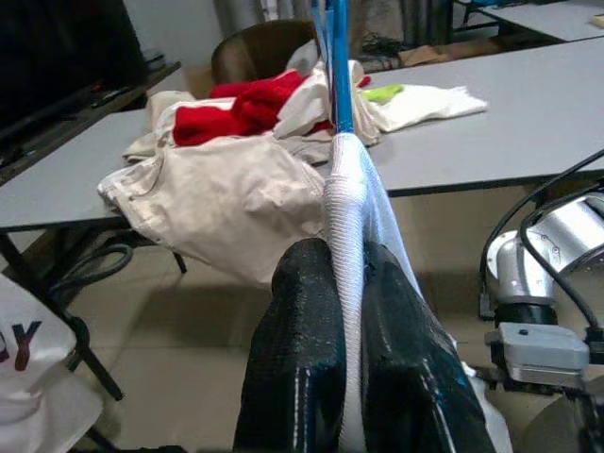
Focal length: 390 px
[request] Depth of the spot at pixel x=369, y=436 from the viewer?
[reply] Roughly 6.2 cm
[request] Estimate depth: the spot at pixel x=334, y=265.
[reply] Roughly 7.4 cm
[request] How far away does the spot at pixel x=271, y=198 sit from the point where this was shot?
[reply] Roughly 66.8 cm
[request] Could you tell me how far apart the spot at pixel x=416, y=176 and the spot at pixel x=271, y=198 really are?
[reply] Roughly 25.1 cm
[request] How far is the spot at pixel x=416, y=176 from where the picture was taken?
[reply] Roughly 64.8 cm
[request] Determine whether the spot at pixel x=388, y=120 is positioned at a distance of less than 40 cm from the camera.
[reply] No
